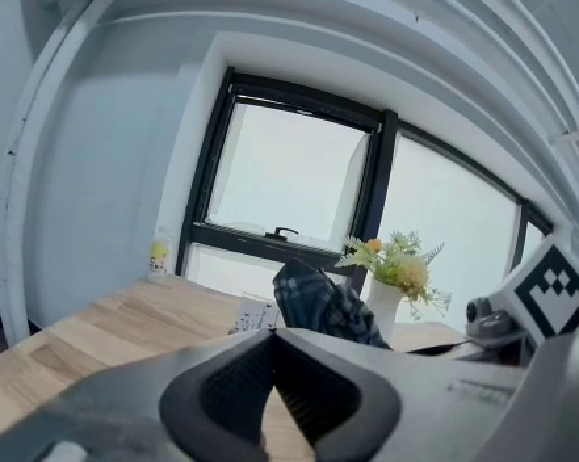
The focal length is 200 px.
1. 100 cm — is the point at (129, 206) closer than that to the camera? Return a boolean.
True
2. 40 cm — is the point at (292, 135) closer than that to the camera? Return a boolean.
False
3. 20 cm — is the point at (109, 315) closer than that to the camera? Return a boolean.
False
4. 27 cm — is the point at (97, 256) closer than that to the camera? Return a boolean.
False
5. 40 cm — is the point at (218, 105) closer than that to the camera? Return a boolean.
False
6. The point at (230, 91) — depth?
About 858 mm
